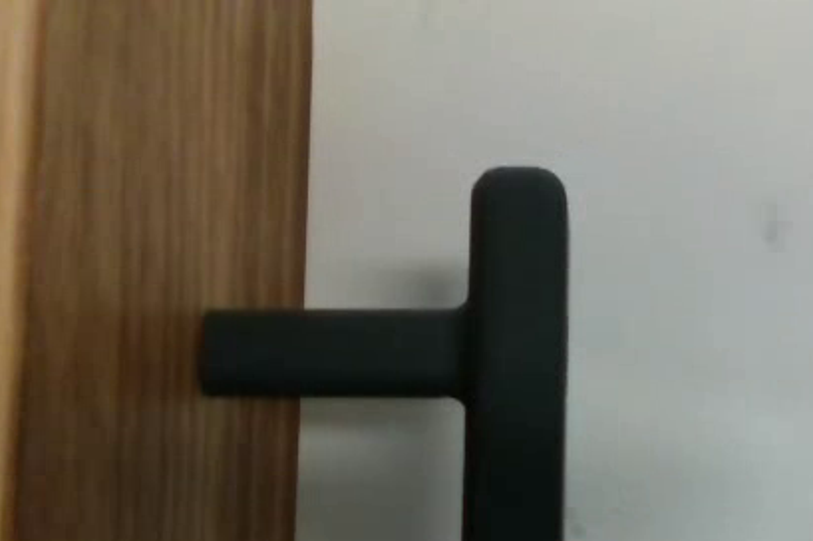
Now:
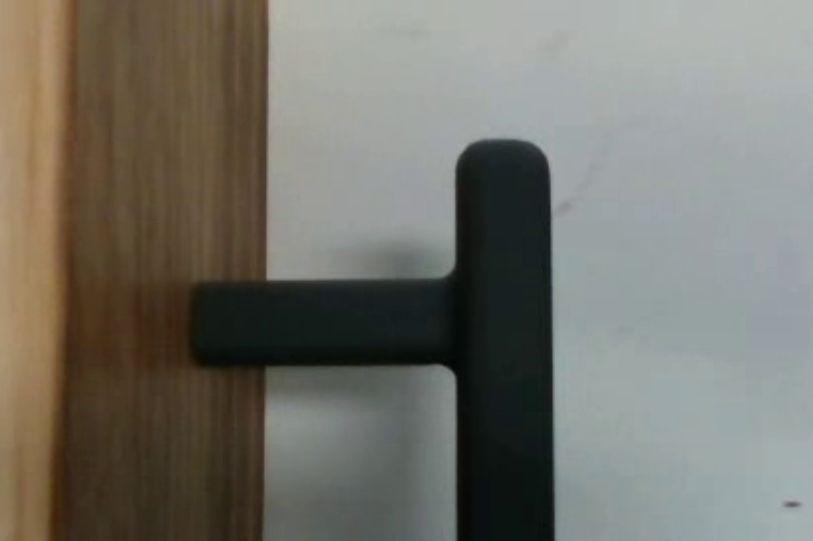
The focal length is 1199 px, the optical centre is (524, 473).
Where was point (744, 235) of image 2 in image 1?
out of view
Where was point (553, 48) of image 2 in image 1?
out of view
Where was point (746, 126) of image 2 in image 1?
out of view
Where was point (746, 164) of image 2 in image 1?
out of view
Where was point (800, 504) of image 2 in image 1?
out of view
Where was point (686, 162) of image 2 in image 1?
out of view
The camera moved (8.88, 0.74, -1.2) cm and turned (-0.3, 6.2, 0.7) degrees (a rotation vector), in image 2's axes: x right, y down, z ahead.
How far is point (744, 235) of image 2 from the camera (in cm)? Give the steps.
In image 1: out of view, so can't triangulate
Depth by eye ≈ 24.5 cm
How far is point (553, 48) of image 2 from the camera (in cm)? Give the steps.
In image 1: out of view, so can't triangulate
Depth by eye ≈ 25.0 cm
